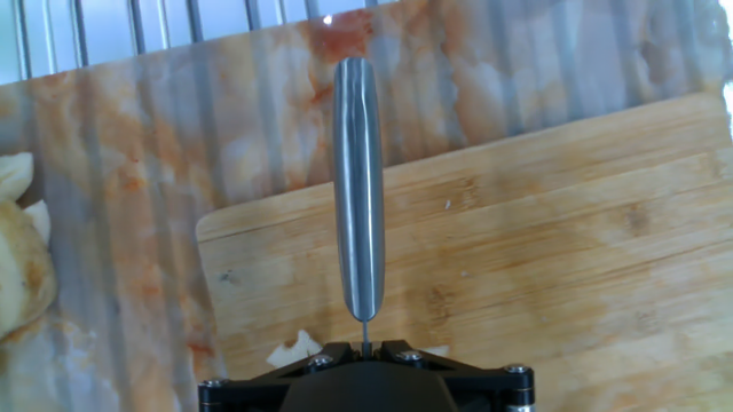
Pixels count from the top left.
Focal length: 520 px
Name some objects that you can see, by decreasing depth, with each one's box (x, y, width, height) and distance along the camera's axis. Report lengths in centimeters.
peeled potato: [0, 152, 33, 49]; 33.6 cm
peeled potato: [23, 200, 29, 46]; 33.3 cm
white food scrap: [267, 330, 56, 37]; 32.3 cm
wooden cutting board: [197, 95, 536, 317]; 32.0 cm
peeled potato: [0, 201, 57, 138]; 31.8 cm

